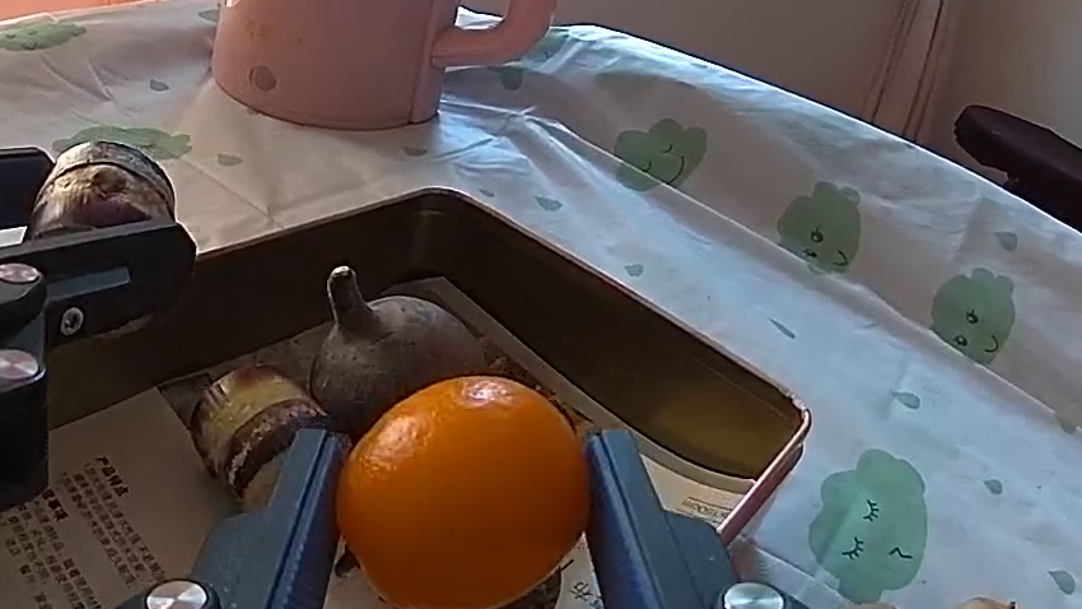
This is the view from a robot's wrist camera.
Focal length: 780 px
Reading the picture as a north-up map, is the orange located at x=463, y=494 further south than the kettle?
yes

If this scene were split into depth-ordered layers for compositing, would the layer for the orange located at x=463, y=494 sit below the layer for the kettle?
no

